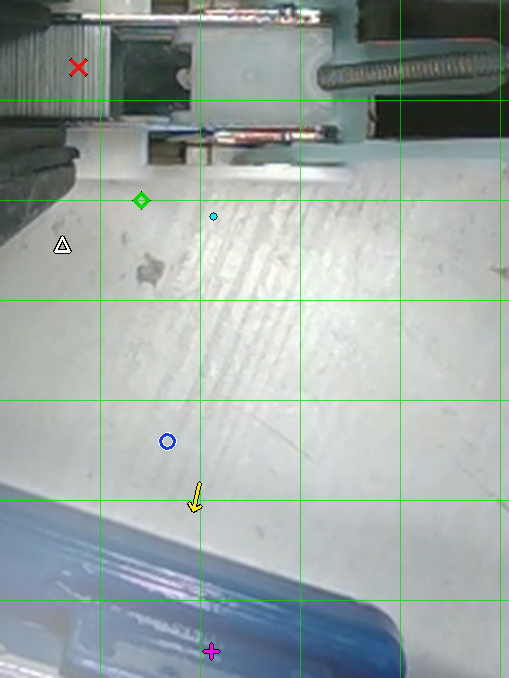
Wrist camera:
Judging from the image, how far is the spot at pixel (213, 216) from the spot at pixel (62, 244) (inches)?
1 inch.
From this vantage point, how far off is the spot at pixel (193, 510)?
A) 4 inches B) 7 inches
B)
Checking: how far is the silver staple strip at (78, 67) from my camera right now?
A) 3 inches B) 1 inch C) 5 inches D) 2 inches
C)
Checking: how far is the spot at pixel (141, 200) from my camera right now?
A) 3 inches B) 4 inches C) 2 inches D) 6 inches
D)
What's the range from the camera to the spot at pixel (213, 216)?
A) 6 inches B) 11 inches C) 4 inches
A)
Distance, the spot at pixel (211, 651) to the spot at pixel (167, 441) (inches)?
1 inch.
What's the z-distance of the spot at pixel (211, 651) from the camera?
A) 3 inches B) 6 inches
B)
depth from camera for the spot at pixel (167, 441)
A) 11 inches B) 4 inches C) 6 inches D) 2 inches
C)
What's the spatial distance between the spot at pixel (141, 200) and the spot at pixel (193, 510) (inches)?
2 inches.
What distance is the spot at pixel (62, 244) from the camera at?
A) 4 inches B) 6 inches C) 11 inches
B)
